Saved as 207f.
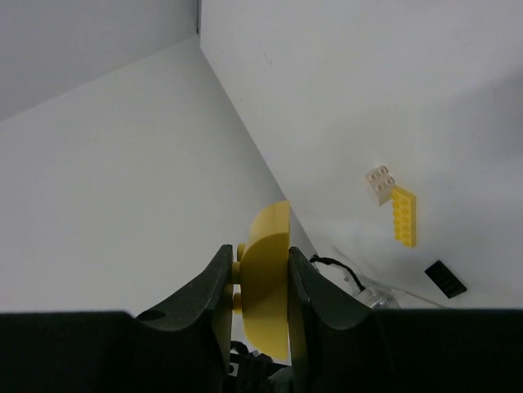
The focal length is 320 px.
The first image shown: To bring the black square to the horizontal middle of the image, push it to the left.
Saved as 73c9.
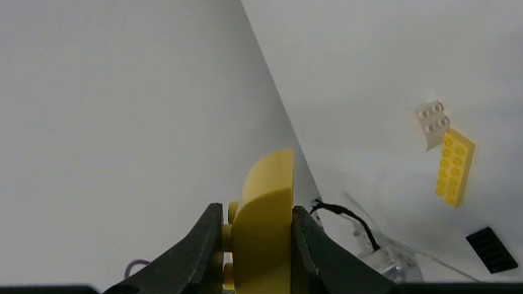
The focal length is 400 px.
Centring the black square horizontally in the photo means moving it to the left.
